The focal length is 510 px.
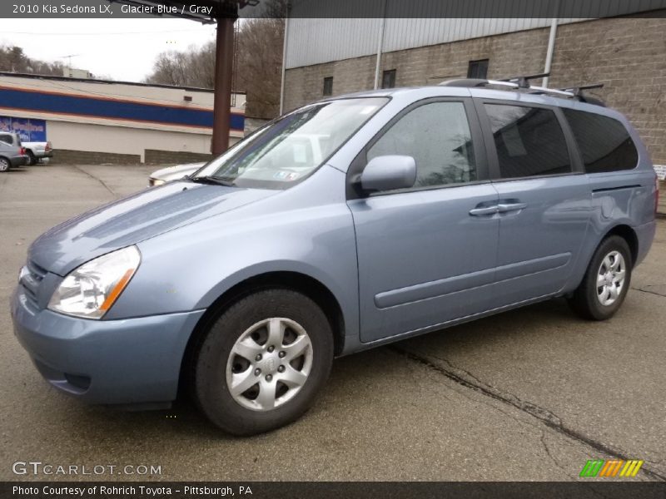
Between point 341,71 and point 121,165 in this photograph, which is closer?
point 341,71

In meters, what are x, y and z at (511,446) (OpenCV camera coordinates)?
(0.86, 0.94, 2.46)

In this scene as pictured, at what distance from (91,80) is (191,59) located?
38.5 m

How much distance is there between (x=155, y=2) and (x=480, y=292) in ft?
50.5

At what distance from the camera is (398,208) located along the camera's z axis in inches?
111

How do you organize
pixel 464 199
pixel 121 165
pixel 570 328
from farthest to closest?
pixel 121 165
pixel 570 328
pixel 464 199

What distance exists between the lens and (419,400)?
2881mm

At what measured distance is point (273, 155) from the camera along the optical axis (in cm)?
310

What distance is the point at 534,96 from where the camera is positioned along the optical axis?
12.4ft

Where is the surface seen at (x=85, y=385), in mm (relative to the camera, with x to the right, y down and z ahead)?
(-1041, 572, 2154)

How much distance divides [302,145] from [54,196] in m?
12.3

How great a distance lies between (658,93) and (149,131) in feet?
92.2

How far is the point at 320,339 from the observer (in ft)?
8.41

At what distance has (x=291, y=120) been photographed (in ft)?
11.2

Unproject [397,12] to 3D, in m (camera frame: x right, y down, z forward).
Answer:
(2.22, -8.13, 17.59)

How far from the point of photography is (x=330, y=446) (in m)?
2.44

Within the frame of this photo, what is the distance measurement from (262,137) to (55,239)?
1450mm

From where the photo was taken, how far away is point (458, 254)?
3055 mm

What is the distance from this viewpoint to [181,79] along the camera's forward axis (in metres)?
66.2

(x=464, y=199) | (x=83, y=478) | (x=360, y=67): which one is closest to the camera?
(x=83, y=478)

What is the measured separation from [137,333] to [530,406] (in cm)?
210

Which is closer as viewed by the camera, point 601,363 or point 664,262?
point 601,363

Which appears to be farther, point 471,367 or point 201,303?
point 471,367
